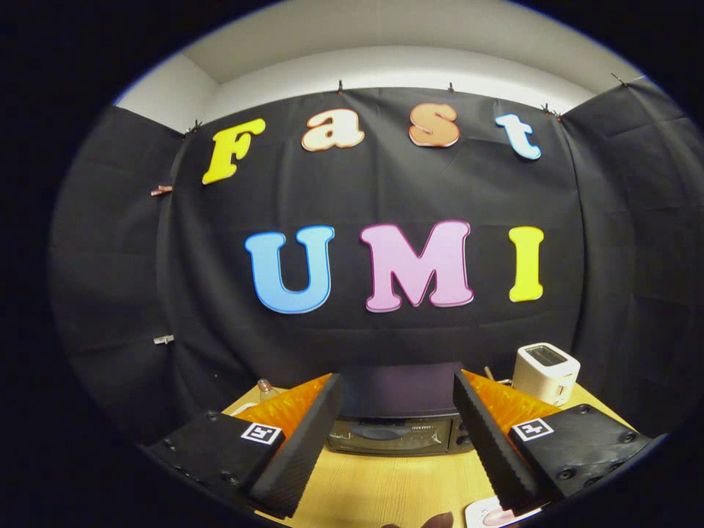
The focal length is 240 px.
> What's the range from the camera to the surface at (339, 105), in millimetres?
782 mm or so.
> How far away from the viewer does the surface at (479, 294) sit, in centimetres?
About 69.4 cm.
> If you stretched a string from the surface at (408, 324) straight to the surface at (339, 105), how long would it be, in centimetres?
~102.5 cm
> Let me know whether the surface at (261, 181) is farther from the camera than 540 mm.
yes
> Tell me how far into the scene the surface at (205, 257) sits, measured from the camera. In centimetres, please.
Somewhere near 81.1 cm.
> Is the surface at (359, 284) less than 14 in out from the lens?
no
